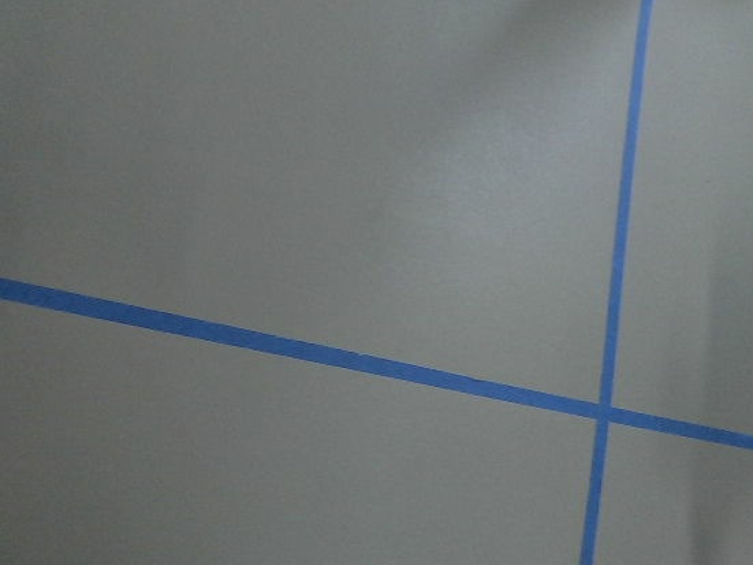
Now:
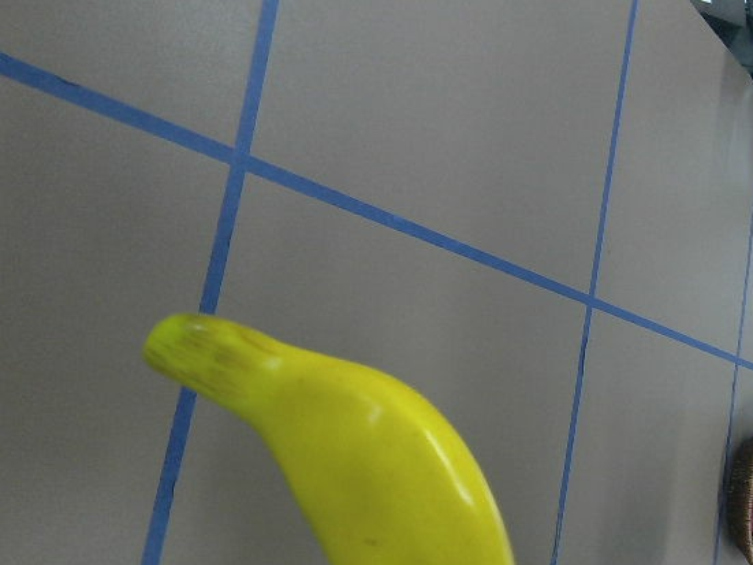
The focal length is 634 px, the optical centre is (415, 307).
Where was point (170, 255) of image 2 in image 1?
[522, 503]
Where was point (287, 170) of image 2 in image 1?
[609, 406]
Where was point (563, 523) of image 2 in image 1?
out of view
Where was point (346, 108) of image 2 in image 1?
[654, 337]
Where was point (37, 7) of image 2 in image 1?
[419, 320]
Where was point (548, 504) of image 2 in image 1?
out of view
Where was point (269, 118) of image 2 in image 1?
[591, 363]
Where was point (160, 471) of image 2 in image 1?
out of view
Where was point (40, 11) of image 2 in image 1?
[421, 323]
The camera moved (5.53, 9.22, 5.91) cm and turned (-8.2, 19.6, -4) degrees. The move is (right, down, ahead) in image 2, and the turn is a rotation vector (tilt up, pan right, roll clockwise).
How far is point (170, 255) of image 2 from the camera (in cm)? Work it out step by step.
Match in image 1: (522, 503)
Lens distortion: small
Corrected for the turn = (522, 503) rotated by (8.2, -19.6, 4) degrees = (292, 406)
Shift in y = 406 - 255 = 151 px
Pixels from centre = 406 - 307 = 99 px
Depth = (focal length · move down - pixels from centre · move ahead) / shift = (634 · 9.22 - 99 · 5.91) / 151 = (5845.48 - 585.09) / 151 = 5260.39 / 151 = 34.8 cm
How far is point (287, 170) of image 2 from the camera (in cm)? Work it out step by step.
Match in image 1: (609, 406)
Lens distortion: small
Corrected for the turn = (609, 406) rotated by (8.2, -19.6, 4) degrees = (381, 317)
Shift in y = 317 - 170 = 147 px
Pixels from centre = 317 - 307 = 10 px
Depth = (focal length · move down - pixels from centre · move ahead) / shift = (634 · 9.22 - 10 · 5.91) / 147 = (5845.48 - 59.1) / 147 = 5786.38 / 147 = 39.4 cm
